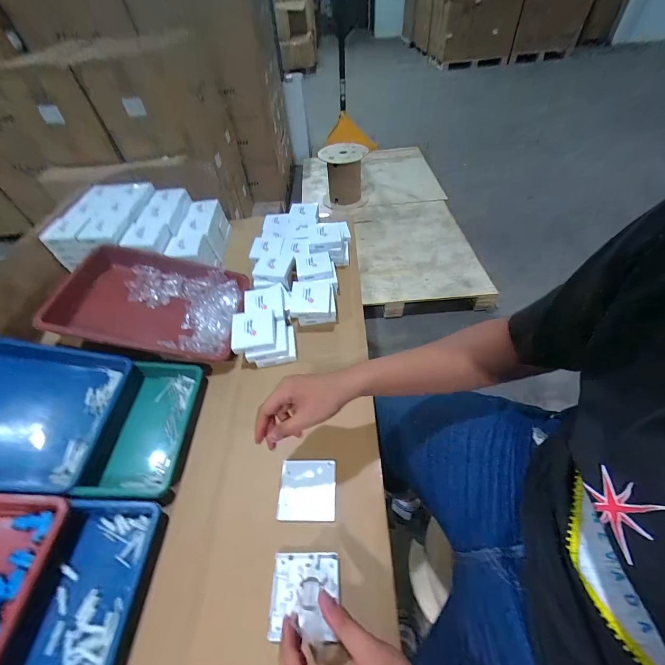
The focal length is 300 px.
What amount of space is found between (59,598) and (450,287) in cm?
174.9

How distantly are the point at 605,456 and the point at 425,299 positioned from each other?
4.651 ft

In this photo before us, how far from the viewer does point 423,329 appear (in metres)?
1.756

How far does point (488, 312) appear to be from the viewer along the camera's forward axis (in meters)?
1.748

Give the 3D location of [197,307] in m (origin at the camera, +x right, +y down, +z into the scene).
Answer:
(-0.310, -0.058, 0.698)

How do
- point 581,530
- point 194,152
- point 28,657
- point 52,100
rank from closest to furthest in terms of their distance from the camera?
point 581,530 → point 28,657 → point 52,100 → point 194,152

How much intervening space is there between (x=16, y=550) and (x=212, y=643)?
11.50 inches

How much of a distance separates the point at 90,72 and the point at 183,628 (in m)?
1.557

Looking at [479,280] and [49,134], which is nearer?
[49,134]

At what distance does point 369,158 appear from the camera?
2.565 meters

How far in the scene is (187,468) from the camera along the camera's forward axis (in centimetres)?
52.4

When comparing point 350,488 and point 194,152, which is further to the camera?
point 194,152

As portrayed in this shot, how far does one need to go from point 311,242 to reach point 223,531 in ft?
2.072

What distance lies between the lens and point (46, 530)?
0.427 m

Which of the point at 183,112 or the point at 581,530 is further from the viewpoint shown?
the point at 183,112

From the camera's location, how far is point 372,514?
1.487ft

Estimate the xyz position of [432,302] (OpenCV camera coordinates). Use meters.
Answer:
(0.543, -0.162, 1.640)

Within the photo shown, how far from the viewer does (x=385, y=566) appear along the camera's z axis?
407 millimetres

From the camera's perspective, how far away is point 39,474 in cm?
46.5

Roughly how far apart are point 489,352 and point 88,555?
2.081 ft

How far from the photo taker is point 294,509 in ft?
1.529

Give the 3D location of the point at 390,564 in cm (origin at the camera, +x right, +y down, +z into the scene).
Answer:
(7.8, 31.3, 40.8)

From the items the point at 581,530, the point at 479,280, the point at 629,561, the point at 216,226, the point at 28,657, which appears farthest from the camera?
the point at 479,280
